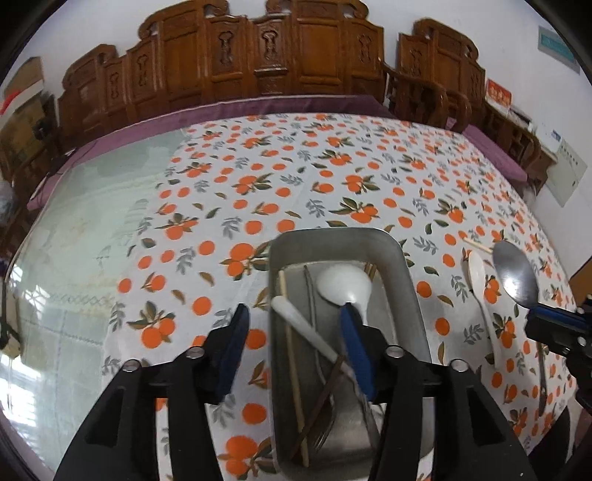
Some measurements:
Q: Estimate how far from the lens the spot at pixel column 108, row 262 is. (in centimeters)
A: approx. 24.9cm
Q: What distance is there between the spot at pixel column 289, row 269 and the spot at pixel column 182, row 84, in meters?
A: approx. 1.224m
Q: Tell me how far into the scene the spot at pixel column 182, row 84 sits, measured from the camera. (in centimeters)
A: approx. 83.8cm
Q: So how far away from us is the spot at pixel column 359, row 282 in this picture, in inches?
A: approx. 8.4in
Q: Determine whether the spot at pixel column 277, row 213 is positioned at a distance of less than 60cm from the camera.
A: yes
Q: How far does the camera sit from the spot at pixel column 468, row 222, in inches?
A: approx. 11.7in
